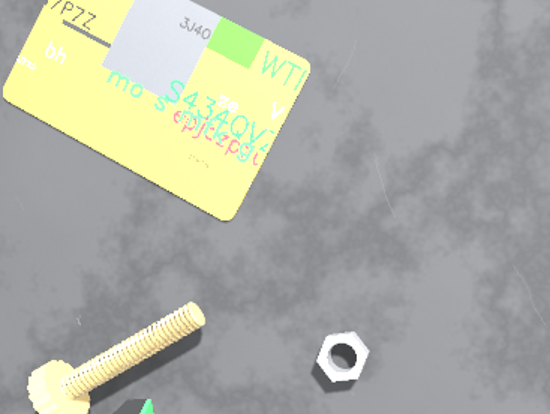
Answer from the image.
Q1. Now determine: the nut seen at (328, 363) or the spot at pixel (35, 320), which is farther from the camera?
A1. spot at pixel (35, 320)

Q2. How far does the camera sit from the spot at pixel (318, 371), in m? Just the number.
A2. 0.190

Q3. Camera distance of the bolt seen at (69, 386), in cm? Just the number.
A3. 19.5

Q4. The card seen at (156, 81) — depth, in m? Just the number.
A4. 0.208

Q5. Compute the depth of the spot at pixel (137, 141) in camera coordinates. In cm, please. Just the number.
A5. 20.8

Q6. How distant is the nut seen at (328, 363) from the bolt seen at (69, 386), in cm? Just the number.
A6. 7.6

